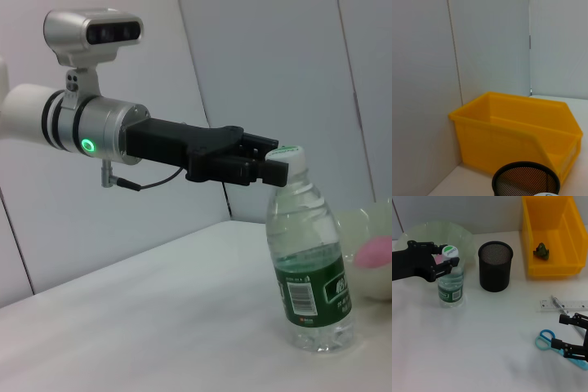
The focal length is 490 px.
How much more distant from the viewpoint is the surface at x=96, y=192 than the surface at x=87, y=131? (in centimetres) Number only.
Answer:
43.8
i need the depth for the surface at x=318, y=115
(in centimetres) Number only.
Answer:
70.7
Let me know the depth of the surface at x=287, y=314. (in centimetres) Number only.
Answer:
44.4
